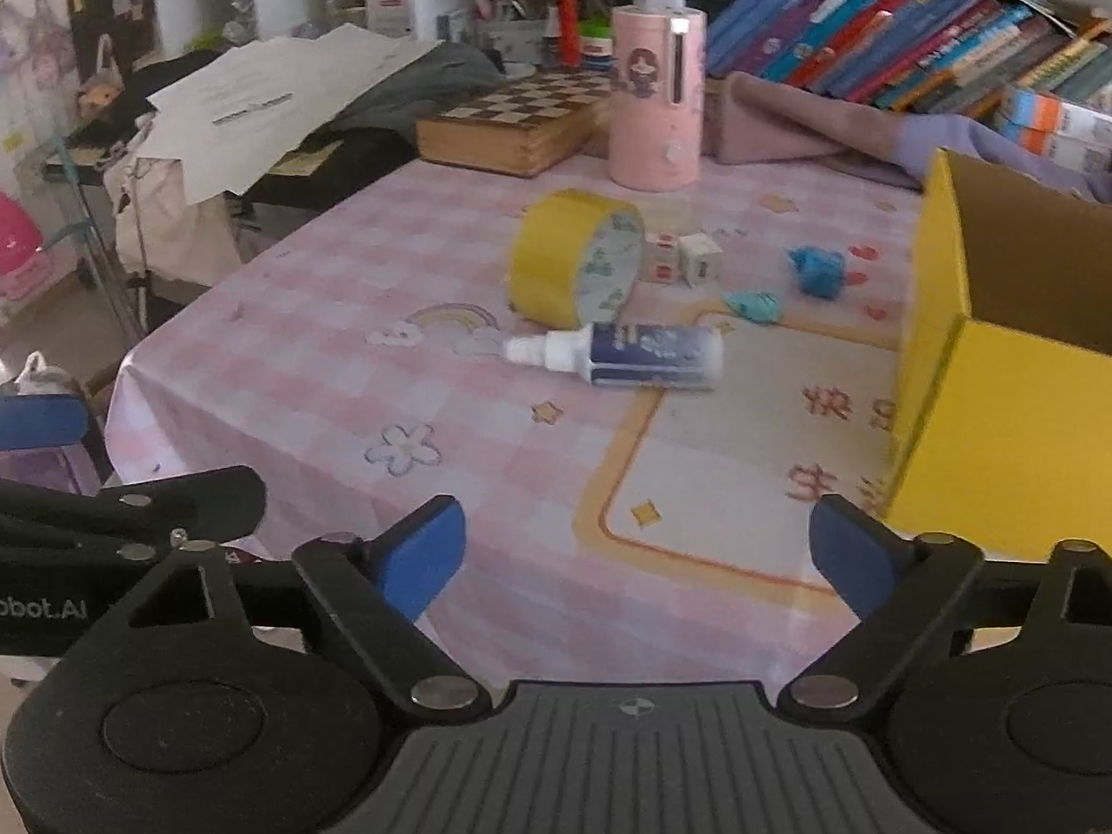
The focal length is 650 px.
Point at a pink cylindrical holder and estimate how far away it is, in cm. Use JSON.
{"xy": [656, 49], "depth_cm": 49.9}
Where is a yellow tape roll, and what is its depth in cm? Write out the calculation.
Location: (579, 244)
Opposite edges: (556, 328), (596, 194)
Size in pixels = √((596 − 556)² + (328 − 194)²) = 140 px
Physical size ≈ 8.0 cm
Distance = focal length × physical size ÷ size in pixels = 650 × 8.0 ÷ 140 = 37.1 cm
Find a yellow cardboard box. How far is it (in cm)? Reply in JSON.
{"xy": [1104, 378], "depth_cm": 19.5}
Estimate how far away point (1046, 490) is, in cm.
23.2
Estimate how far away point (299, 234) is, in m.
0.515
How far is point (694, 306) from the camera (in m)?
0.429
